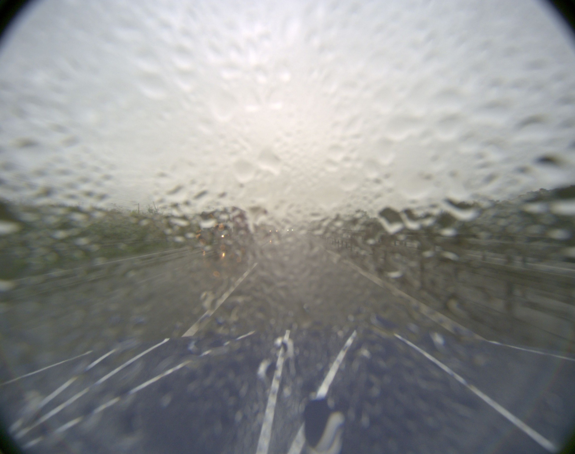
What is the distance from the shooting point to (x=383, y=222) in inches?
2460

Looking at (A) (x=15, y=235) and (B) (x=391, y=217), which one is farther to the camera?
(B) (x=391, y=217)

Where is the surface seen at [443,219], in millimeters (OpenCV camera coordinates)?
(30414, -1987, 39570)

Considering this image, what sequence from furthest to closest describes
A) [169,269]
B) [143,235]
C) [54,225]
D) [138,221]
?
[138,221] > [143,235] > [54,225] > [169,269]

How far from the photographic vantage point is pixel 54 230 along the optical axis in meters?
14.5

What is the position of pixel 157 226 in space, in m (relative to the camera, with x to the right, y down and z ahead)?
(-17.85, -0.44, 27.55)

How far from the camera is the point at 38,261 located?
404 inches

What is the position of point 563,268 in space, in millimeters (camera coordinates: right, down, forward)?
(4218, 599, 3101)

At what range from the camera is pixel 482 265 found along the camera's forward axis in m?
7.86

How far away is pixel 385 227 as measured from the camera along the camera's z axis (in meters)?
60.7

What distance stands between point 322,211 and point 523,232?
119 ft

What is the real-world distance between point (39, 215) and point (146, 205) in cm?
1559

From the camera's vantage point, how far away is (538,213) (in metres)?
24.1

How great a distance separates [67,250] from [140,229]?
8818 millimetres

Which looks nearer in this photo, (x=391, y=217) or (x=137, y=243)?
(x=137, y=243)

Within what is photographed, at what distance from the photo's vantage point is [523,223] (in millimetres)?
24923

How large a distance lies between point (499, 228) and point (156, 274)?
39541 millimetres

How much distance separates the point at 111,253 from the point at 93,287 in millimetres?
9805

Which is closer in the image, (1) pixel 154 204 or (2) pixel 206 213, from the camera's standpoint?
(2) pixel 206 213

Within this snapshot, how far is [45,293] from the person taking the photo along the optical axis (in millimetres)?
5597

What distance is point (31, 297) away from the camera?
17.1ft

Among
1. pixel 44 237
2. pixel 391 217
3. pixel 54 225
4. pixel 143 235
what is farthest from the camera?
pixel 391 217

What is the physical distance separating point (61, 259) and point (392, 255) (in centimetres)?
1658
